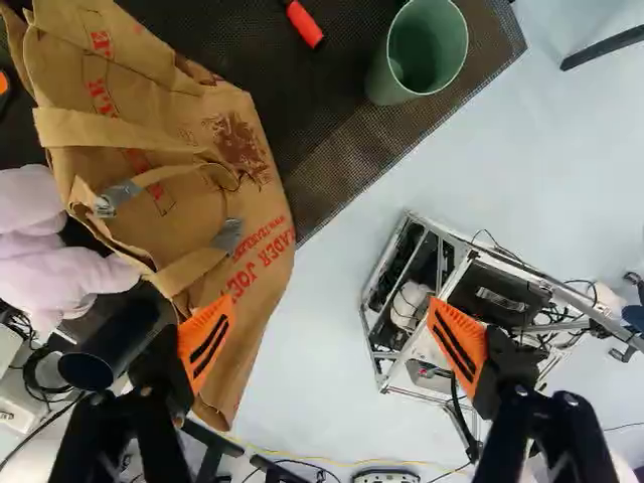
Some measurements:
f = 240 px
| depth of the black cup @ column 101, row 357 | 37.7 centimeters. |
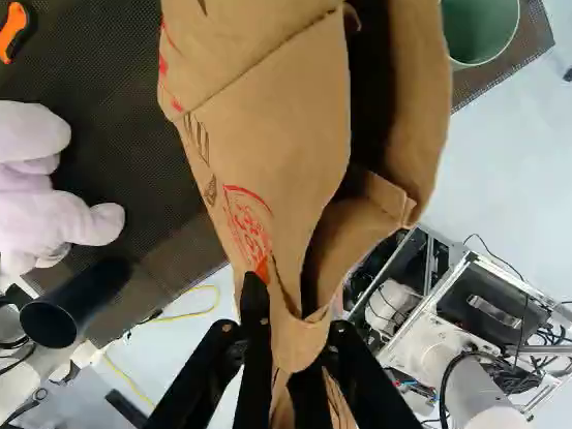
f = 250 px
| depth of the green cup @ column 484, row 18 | 27.8 centimeters. |
